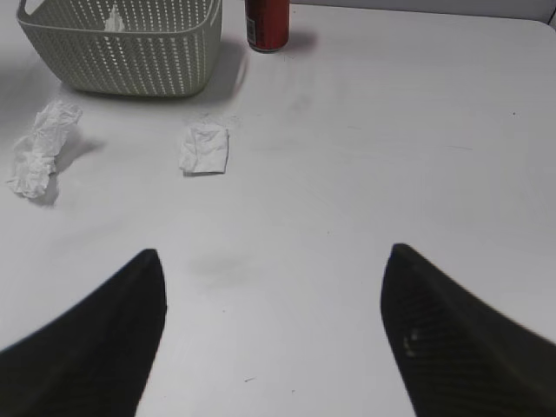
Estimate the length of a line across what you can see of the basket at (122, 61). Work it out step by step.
Physical size ≈ 19.2 cm
Opposite edges: (35, 48), (217, 48)
Size in pixels = 217 - 35 = 182 px
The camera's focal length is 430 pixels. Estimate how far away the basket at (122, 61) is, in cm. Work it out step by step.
Distance from the camera = focal length · physical size / size in pixels = 430 · 19.2 / 182 = 45.4 cm
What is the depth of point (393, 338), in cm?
11.4
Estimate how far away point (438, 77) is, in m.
0.525
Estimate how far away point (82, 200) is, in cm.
40.4
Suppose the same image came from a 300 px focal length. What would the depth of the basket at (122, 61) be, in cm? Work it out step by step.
Distance from the camera = focal length · physical size / size in pixels = 300 · 19.2 / 182 = 31.6 cm
